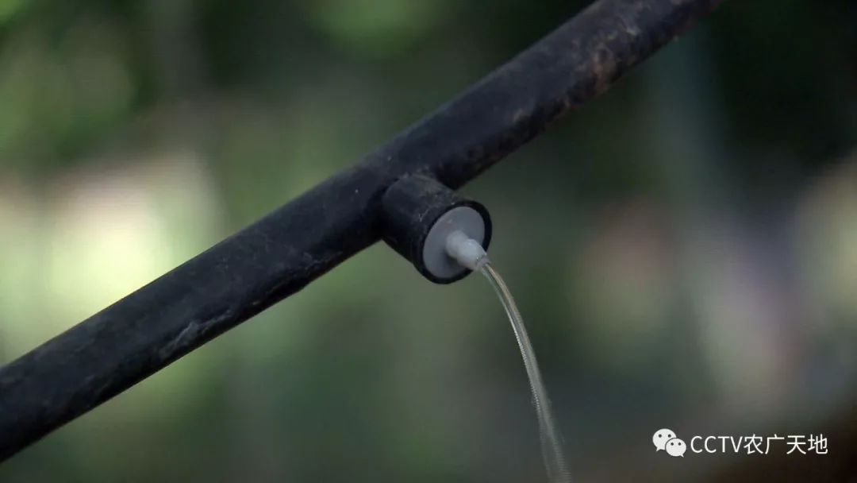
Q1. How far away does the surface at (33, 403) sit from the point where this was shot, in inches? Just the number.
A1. 8.0

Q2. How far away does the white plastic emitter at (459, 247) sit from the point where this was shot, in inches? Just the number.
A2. 8.7

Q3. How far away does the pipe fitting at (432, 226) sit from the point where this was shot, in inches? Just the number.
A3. 8.6

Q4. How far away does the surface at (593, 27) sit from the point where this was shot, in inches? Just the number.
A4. 9.5

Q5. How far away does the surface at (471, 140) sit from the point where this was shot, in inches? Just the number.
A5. 9.2

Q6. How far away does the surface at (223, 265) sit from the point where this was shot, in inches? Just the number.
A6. 8.6

